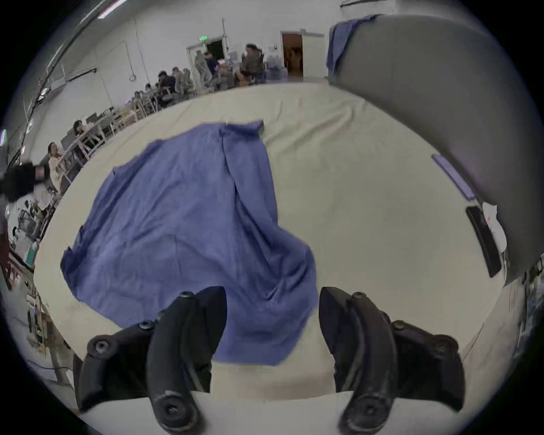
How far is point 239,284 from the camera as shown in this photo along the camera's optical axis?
0.154 m

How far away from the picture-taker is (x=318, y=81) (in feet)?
13.753

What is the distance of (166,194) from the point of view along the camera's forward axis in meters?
0.245

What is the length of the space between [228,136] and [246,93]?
25.35 inches

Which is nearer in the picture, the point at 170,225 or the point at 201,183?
the point at 170,225

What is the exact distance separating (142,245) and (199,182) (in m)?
0.137

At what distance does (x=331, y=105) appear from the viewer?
0.485m

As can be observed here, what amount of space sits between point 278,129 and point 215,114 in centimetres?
31.4

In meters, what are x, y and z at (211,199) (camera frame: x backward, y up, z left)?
(-0.222, 0.027, 0.088)

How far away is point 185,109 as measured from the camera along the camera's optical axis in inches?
26.13

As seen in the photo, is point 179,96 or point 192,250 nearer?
point 192,250

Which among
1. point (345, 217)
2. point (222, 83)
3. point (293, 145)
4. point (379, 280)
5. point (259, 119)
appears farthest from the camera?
point (222, 83)

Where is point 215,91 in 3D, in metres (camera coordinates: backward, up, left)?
(-2.912, 3.013, 1.351)

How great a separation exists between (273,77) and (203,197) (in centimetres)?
615.4

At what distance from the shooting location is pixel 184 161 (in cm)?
28.8

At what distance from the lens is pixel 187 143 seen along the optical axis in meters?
0.329

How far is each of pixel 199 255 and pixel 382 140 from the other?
465 mm

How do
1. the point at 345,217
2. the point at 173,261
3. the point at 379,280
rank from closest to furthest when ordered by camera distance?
the point at 379,280, the point at 173,261, the point at 345,217

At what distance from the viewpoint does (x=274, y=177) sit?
247mm

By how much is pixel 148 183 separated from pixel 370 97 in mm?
917

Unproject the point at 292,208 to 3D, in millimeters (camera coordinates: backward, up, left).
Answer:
(-209, 12, -27)

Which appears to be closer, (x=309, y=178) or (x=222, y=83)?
(x=309, y=178)

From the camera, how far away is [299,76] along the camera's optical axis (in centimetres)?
484.2
